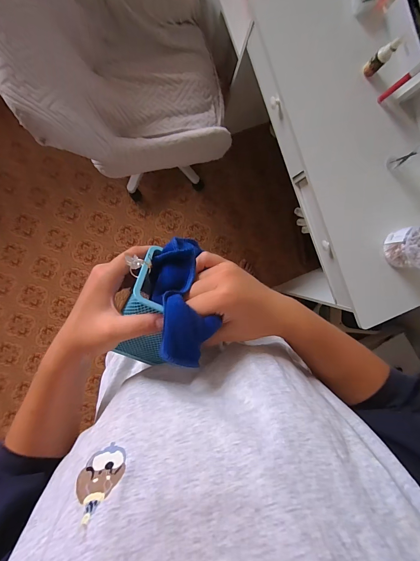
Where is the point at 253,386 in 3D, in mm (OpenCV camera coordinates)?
(39, 95, 244)

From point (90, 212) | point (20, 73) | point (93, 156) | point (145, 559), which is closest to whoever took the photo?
point (145, 559)

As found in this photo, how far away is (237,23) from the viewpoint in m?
0.759

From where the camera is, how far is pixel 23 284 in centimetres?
128.3

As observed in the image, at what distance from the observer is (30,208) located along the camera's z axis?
4.302ft

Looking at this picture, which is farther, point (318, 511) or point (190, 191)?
point (190, 191)

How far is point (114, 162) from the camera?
75.9 cm

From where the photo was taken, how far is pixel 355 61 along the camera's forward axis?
25.21 inches

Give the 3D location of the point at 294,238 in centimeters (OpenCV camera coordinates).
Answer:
(41.3, -20.3, 133.8)

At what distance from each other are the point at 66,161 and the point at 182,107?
70.5cm

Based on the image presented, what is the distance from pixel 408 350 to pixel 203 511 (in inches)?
46.18

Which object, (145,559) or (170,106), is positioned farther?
(170,106)

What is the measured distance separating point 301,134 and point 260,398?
2.101ft

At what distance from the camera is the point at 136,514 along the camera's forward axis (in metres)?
0.169

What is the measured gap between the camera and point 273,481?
0.178 meters

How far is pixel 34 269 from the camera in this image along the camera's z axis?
1.284 metres

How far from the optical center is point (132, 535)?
162mm

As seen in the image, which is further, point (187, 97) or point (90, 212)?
point (90, 212)

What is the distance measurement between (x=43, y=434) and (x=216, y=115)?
97.8 centimetres

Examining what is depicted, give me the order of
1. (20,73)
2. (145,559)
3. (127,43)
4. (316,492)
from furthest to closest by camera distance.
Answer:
(127,43) → (20,73) → (316,492) → (145,559)

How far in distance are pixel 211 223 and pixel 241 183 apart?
0.242m

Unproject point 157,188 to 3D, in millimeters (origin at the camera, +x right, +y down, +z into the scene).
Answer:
(-256, -453, 1343)

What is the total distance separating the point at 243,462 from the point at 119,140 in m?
0.790
